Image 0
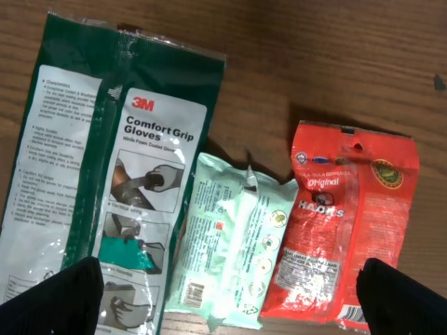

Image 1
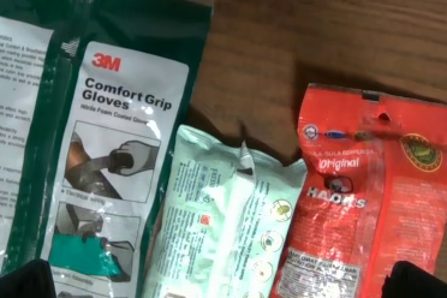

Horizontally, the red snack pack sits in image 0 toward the right.
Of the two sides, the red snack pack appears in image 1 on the right.
